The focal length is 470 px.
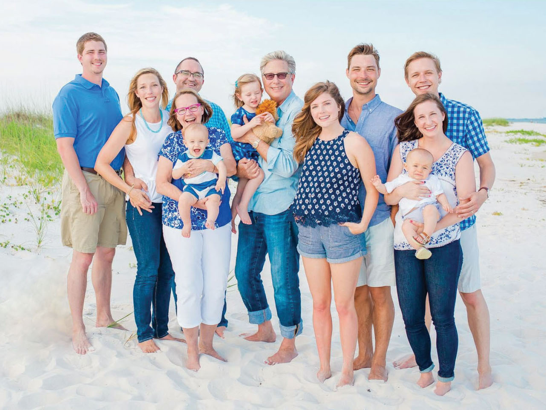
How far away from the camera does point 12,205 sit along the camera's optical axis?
23.1 feet

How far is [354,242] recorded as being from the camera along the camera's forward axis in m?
3.19

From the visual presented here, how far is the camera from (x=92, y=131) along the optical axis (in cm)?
385

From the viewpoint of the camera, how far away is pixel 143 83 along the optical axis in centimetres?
353

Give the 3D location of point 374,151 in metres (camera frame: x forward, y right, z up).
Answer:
(3.33, 0.73, 0.38)

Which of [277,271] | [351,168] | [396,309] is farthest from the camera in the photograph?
[396,309]

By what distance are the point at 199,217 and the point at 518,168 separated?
47.0 ft

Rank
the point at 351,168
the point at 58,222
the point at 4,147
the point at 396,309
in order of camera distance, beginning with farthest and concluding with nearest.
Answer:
the point at 4,147 → the point at 58,222 → the point at 396,309 → the point at 351,168

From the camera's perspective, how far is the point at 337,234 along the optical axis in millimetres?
3172

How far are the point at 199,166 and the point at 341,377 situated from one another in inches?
72.4

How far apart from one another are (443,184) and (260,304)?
6.26 feet

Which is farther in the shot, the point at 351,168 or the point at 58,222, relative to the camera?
the point at 58,222

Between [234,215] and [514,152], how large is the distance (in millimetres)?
18415

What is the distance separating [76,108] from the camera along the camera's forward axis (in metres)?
3.80

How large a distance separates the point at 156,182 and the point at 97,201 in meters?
0.74

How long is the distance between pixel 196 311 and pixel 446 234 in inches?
74.2

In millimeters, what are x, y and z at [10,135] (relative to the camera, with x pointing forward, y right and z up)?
(10046, -5585, 1486)

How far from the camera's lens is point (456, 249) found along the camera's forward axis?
10.00 feet

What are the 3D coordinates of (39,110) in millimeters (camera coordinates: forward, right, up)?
(11846, -5874, 2363)

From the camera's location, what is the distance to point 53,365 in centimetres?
360

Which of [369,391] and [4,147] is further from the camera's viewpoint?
[4,147]

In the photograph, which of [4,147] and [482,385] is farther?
[4,147]

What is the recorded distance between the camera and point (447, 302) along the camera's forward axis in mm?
3048
